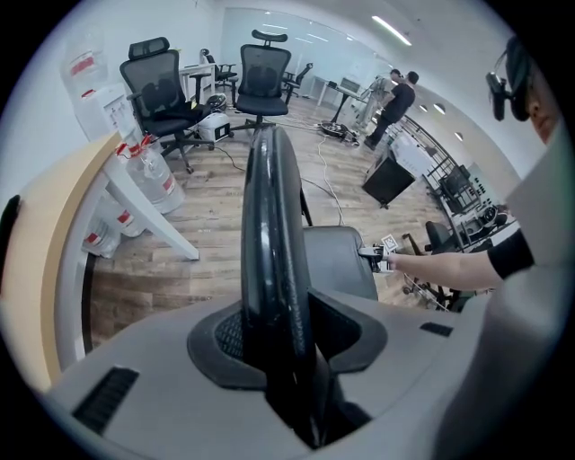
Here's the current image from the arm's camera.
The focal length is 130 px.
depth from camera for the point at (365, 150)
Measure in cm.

215.8 centimetres

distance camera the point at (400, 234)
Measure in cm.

130.6 centimetres

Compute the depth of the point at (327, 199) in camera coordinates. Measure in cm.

124.9 centimetres

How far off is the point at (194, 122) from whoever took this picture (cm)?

78.2 centimetres

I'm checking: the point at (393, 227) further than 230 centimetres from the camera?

No

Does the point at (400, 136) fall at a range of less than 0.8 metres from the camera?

No

